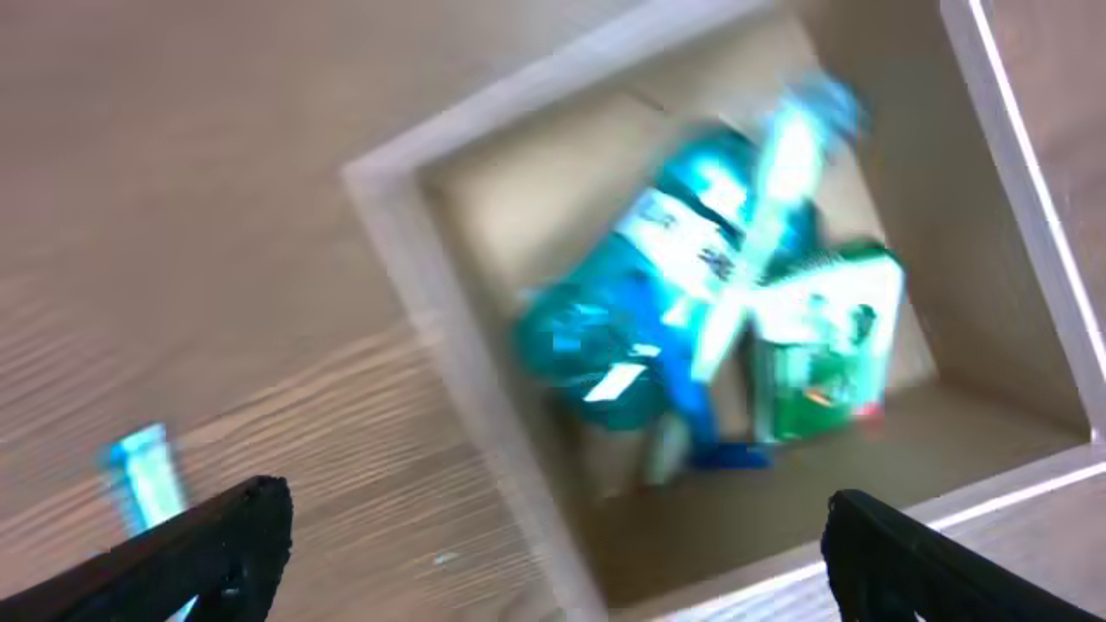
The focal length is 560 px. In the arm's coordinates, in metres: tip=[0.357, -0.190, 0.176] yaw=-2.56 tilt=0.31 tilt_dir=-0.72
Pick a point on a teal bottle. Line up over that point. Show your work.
Teal bottle: at (633, 301)
Where the gripper would land: (582, 334)
Offset right in the picture: about 0.022 m
Offset up in the picture: about 0.015 m
Picture right, in the arm's axes = (cos(yaw), sin(yaw)) = (cos(-2.56), sin(-2.56)) = (-0.836, -0.549)
Picture up, in the arm's axes = (-sin(yaw), cos(yaw)) = (0.549, -0.836)
Move = offset right * picture right + offset up * picture up = 0.022 * (-0.836, -0.549) + 0.015 * (0.549, -0.836) = (-0.010, -0.025) m
New position = tip + move = (0.357, -0.190) + (-0.010, -0.025) = (0.347, -0.215) m
Distance to move = sqrt((-0.010)^2 + (-0.025)^2) = 0.027 m
Lined up already (within 0.02 m)? 0.027 >= 0.02, so no
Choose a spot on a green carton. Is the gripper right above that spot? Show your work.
Green carton: at (830, 346)
Where the gripper would land: (582, 334)
Offset right in the picture: about 0.100 m
Offset up in the picture: about 0.000 m
Picture right, in the arm's axes = (cos(yaw), sin(yaw)) = (cos(-2.56), sin(-2.56)) = (-0.836, -0.549)
Picture up, in the arm's axes = (-sin(yaw), cos(yaw)) = (0.549, -0.836)
Move = offset right * picture right + offset up * picture up = 0.100 * (-0.836, -0.549) + 0.000 * (0.549, -0.836) = (-0.084, -0.055) m
New position = tip + move = (0.357, -0.190) + (-0.084, -0.055) = (0.273, -0.245) m
Distance to move = sqrt((-0.084)^2 + (-0.055)^2) = 0.100 m
Lined up (within 0.02 m)? 0.100 >= 0.02, so no
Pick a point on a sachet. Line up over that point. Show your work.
Sachet: at (142, 477)
Where the gripper would land: (582, 334)
Offset right in the picture: about -0.255 m
Offset up in the picture: about -0.100 m
Picture right, in the arm's axes = (cos(yaw), sin(yaw)) = (cos(-2.56), sin(-2.56)) = (-0.836, -0.549)
Picture up, in the arm's axes = (-sin(yaw), cos(yaw)) = (0.549, -0.836)
Move = offset right * picture right + offset up * picture up = -0.255 * (-0.836, -0.549) + (-0.100) * (0.549, -0.836) = (0.158, 0.224) m
New position = tip + move = (0.357, -0.190) + (0.158, 0.224) = (0.515, 0.034) m
Distance to move = sqrt(0.158^2 + 0.224^2) = 0.274 m
Lined up already (within 0.02 m)? 0.274 >= 0.02, so no
